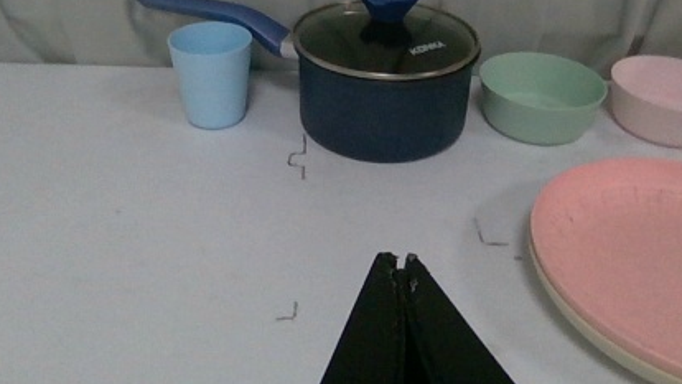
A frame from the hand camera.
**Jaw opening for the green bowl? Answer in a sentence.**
It's about 4.5 in across.

